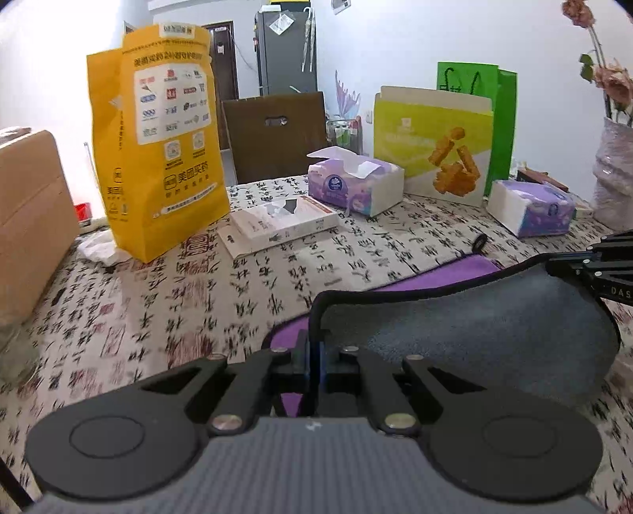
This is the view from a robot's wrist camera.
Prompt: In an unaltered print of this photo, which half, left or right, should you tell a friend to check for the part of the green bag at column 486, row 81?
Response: right

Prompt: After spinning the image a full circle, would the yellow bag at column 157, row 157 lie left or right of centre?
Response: left

